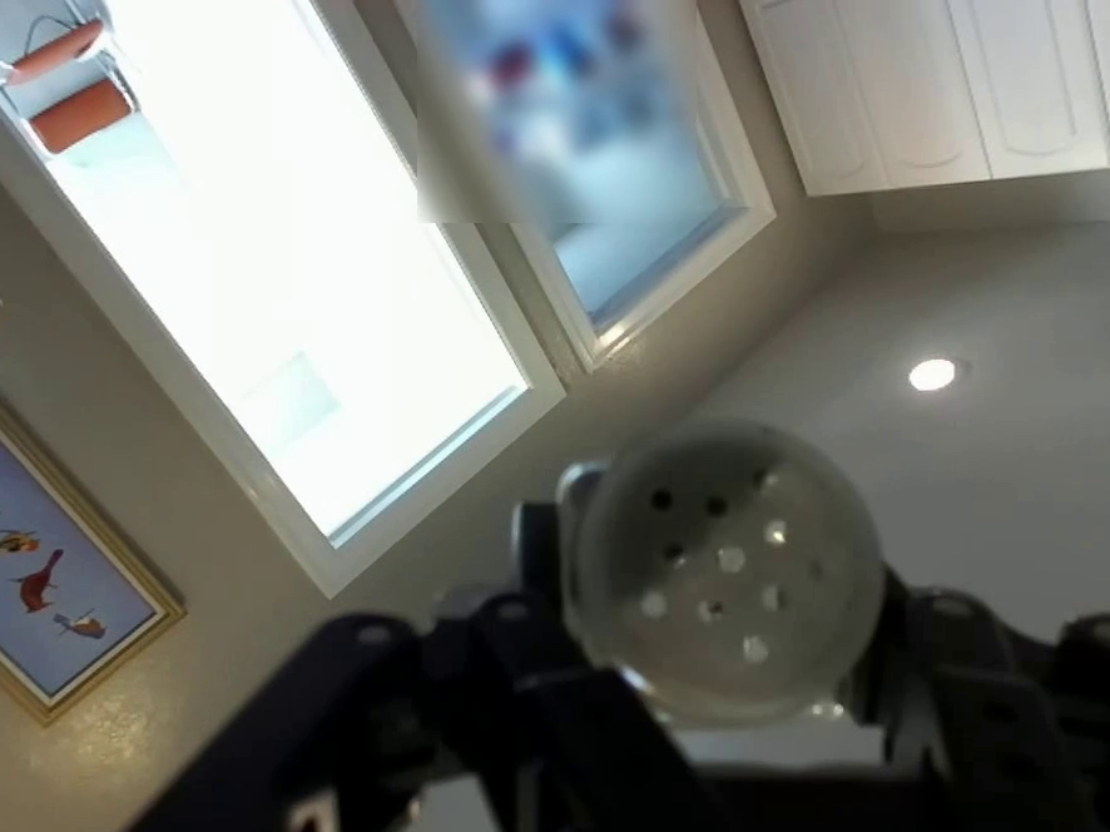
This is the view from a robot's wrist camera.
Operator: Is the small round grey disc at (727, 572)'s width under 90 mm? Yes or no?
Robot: yes
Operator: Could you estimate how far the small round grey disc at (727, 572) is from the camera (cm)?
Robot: Roughly 13.7 cm.
